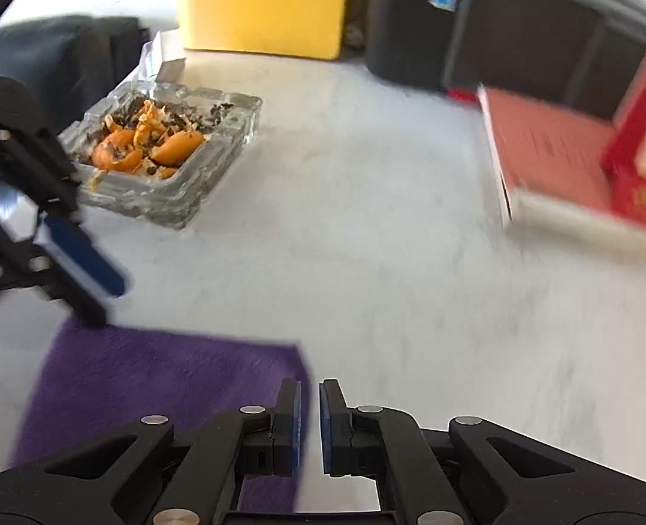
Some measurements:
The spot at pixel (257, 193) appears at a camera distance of 31.8 cm.
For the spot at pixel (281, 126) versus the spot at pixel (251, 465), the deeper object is the spot at pixel (281, 126).
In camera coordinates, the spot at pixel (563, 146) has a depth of 35.3 cm.
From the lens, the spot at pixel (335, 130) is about 38.3 cm away.
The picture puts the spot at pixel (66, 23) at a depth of 52.0 cm.
